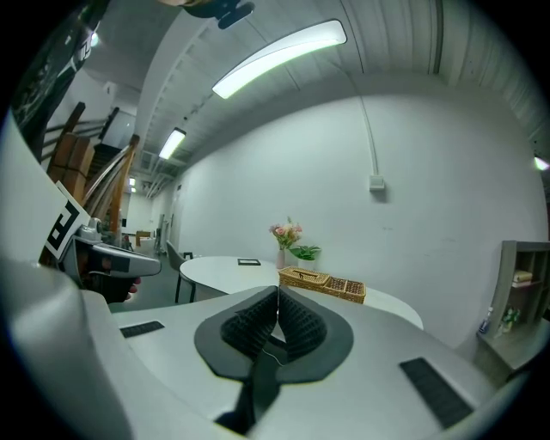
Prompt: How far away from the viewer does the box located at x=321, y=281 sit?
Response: 42.0 centimetres.

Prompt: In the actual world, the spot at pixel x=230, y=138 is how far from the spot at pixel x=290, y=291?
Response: 217.0 centimetres.

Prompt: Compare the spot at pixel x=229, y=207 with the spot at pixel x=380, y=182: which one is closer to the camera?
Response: The spot at pixel x=380, y=182.

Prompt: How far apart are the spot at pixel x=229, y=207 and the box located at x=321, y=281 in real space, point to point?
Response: 130.3 centimetres.

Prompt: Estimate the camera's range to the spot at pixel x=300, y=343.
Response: 7.0 centimetres.

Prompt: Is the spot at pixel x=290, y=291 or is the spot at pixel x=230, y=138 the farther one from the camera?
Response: The spot at pixel x=230, y=138.

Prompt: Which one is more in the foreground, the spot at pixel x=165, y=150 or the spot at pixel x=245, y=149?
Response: The spot at pixel x=245, y=149.

